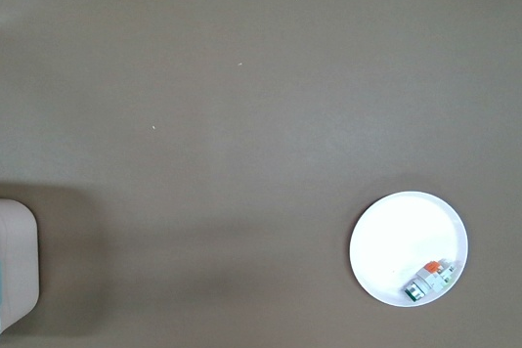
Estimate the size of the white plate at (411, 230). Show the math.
Actual size ≈ 18.7 cm
Opposite edges: (350, 249), (467, 249)
Size in pixels = 467 - 350 = 117 px
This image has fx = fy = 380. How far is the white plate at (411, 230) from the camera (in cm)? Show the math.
Distance = focal length × actual size / size in pixels = 380 × 18.7 / 117 = 60.7 cm
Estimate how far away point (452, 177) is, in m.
0.591
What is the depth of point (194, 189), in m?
0.606
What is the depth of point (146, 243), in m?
0.619
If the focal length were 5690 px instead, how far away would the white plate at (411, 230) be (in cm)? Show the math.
Distance = focal length × actual size / size in pixels = 5690 × 18.7 / 117 = 909.4 cm
